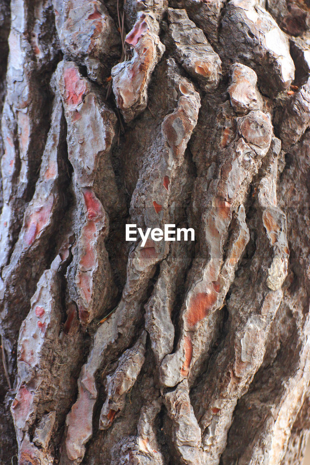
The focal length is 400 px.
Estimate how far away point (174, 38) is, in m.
0.359
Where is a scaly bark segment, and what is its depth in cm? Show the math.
Location: (216, 234)
Opposite edges: (176, 383), (246, 94)
Size in the image = √((246 − 176)² + (383 − 94)²) = 297 px
Actual size ≈ 26.0 cm
Depth = focal length × actual size / size in the image = 400 × 26.0 / 297 = 35.0 cm
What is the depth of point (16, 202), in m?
0.407
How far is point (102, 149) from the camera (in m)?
0.357
